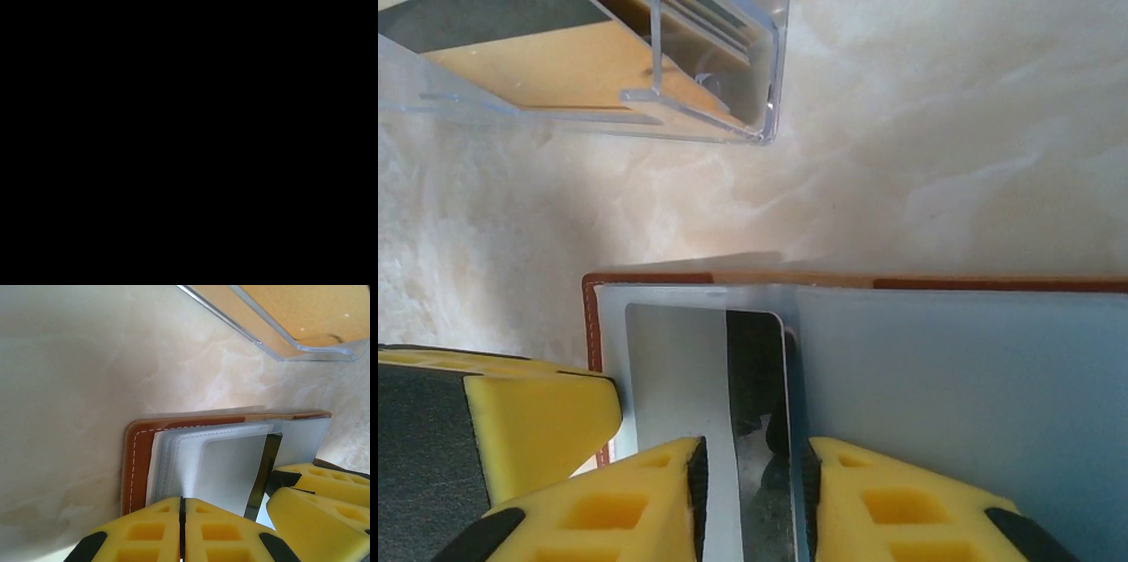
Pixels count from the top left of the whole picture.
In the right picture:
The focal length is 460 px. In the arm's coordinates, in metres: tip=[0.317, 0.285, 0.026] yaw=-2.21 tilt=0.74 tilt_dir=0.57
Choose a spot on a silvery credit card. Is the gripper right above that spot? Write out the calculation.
Silvery credit card: pixel (671, 376)
Where the gripper would land: (785, 440)
Gap right in the picture ~ -0.038 m
Gap up in the picture ~ 0.004 m
Picture right, in the arm's axes = (cos(yaw), sin(yaw)) = (cos(-2.21), sin(-2.21)) = (-0.597, -0.803)
Picture up, in the arm's axes = (-sin(yaw), cos(yaw)) = (0.803, -0.597)
Move = gap right * picture right + gap up * picture up = -0.038 * (-0.597, -0.803) + 0.004 * (0.803, -0.597) = (0.026, 0.028) m
Goal = tip + move = (0.317, 0.285) + (0.026, 0.028) = (0.343, 0.313) m
Length of the move = sqrt(0.026**2 + 0.028**2) = 0.038 m
Lined up (within 0.02 m)? 0.038 >= 0.02, so no
